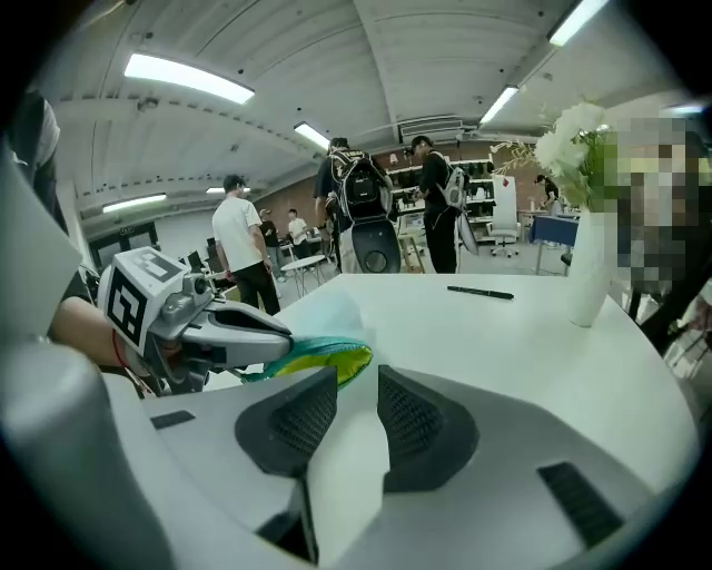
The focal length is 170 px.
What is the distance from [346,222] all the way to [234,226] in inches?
35.63

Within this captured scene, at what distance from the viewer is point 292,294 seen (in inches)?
115.53

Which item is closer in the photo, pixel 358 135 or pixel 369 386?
pixel 369 386

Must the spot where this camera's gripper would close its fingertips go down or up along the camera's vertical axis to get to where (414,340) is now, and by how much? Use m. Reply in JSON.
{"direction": "down", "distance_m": 0.034}

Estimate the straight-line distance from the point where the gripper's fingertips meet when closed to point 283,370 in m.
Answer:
0.092

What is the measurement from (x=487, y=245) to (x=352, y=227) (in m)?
3.614

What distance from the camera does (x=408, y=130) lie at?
267.2cm

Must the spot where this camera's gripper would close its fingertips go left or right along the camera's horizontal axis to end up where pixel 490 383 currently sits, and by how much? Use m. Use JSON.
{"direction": "right", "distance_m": 0.161}

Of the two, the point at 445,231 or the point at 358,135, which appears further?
the point at 358,135

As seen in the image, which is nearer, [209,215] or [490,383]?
[490,383]

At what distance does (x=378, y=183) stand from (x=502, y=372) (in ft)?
3.957

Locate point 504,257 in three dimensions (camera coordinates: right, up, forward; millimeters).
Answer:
(2617, 488, 2426)

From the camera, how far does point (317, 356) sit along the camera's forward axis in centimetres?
16.3

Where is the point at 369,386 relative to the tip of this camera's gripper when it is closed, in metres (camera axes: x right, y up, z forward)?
(0.022, -0.074, 0.085)

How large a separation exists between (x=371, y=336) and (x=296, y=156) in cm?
432.5

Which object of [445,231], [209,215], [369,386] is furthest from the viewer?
[209,215]

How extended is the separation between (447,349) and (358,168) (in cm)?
119.7

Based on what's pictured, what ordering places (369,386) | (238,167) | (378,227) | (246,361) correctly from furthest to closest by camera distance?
(238,167)
(378,227)
(369,386)
(246,361)

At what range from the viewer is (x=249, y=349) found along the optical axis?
0.132 meters

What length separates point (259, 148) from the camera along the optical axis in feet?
8.202

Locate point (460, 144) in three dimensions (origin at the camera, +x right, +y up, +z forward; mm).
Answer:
(2279, 3137, 2749)

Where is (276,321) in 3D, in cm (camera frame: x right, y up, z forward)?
(-9.5, -4.2, 18.5)

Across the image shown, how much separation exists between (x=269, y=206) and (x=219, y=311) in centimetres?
567.8

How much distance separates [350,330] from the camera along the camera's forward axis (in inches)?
12.45

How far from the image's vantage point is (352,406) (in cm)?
17.0

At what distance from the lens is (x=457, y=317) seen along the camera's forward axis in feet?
0.894

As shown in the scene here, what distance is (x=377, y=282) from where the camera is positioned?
1.682ft
